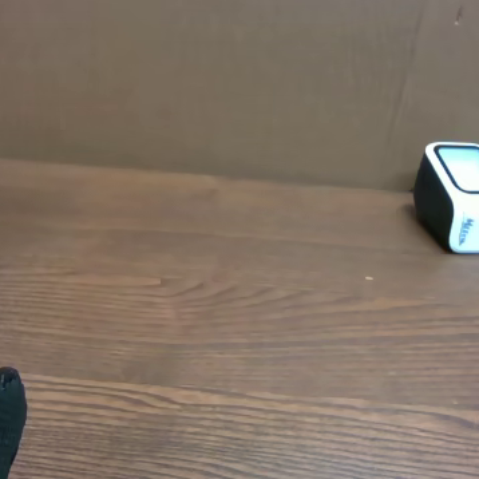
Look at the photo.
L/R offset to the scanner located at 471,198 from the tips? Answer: Right 9.5 in.
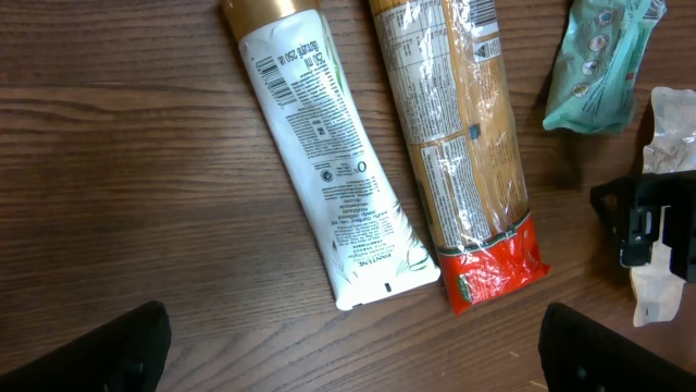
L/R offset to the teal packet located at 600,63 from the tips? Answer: Right 7.5 in.
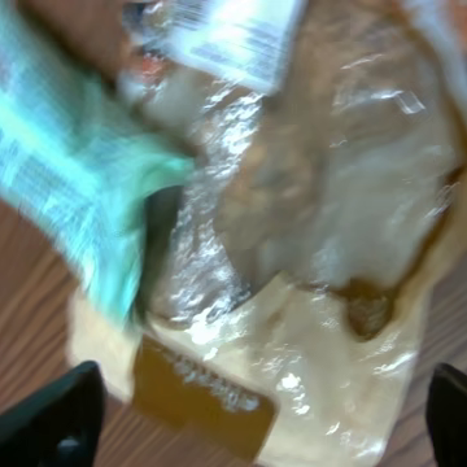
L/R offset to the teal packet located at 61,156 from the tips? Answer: Left 3.2 in.
